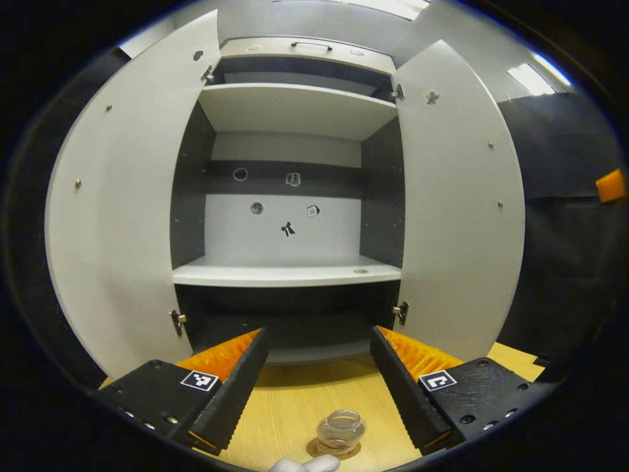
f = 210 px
Quick one: the spot at pixel column 347, row 176 or the spot at pixel column 178, row 192, which is farther out from the camera?
=> The spot at pixel column 347, row 176.
Give me the range from the camera to the spot at pixel column 196, row 366. (Unit: centimeters)
=> About 7.9 centimeters.
Give me the depth of the spot at pixel column 209, row 111. (Unit: centimeters)
=> About 38.9 centimeters.
I'm checking: the spot at pixel column 412, row 189 further than 90 centimeters from the camera?
=> No.
